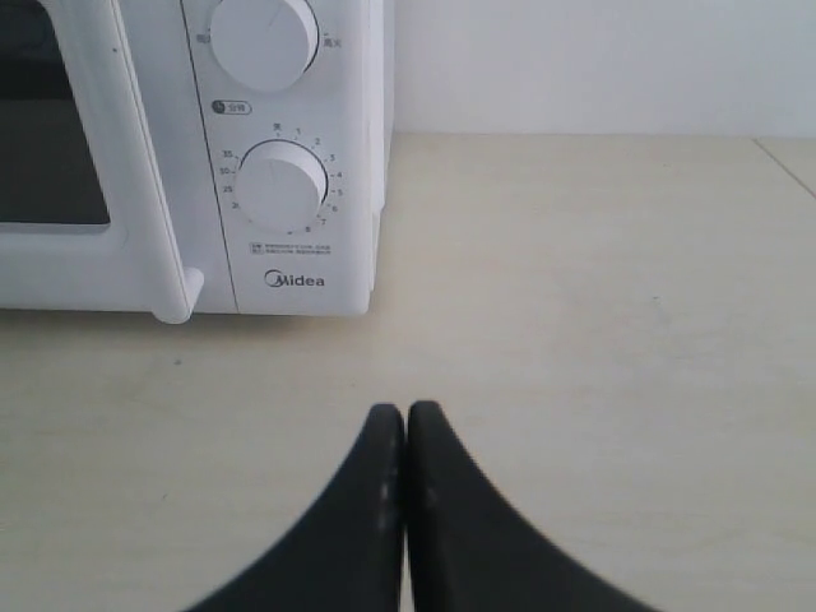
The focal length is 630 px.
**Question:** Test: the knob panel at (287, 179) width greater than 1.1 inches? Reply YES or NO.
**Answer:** YES

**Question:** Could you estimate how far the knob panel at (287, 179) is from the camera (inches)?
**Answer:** 12.2

